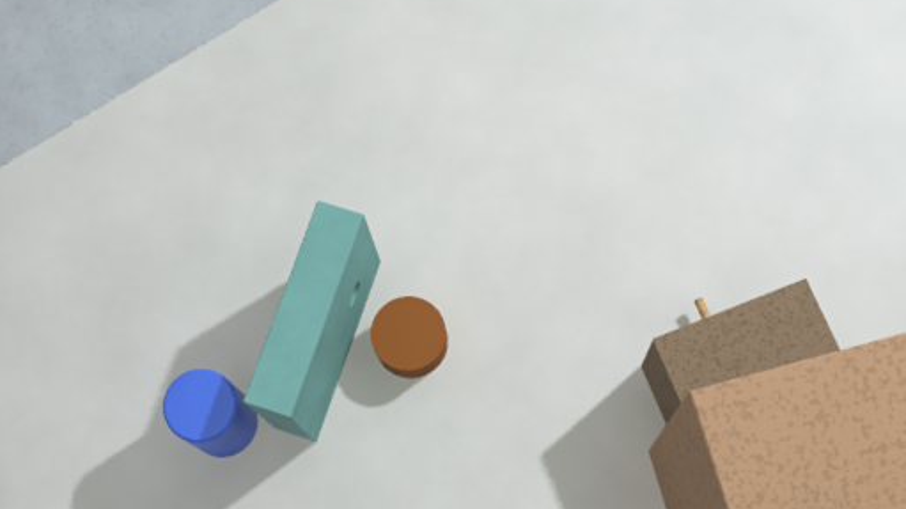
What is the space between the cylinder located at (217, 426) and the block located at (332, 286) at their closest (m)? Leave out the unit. 0.01
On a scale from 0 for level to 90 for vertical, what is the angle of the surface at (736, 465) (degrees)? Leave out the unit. 0
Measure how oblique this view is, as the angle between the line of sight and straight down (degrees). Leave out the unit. 16
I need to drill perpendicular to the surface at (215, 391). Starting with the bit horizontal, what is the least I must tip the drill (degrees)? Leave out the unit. 90
